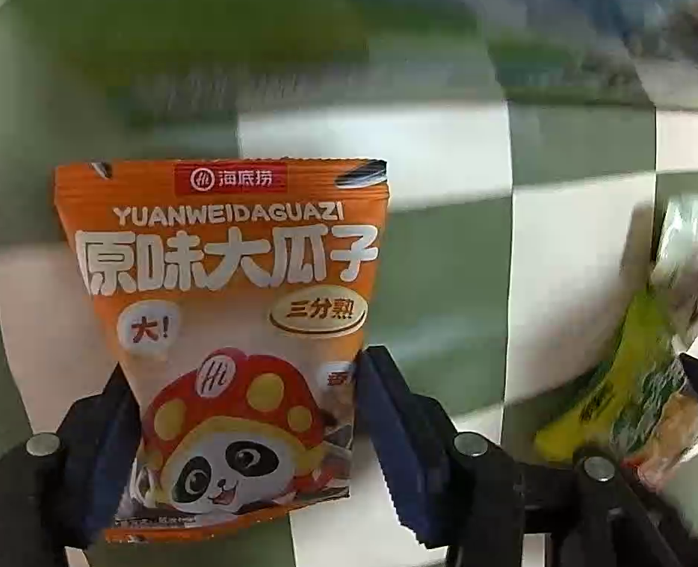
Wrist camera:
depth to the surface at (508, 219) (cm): 13.0
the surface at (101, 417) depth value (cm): 7.9
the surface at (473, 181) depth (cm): 12.6
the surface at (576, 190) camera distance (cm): 13.4
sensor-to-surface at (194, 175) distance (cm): 8.0
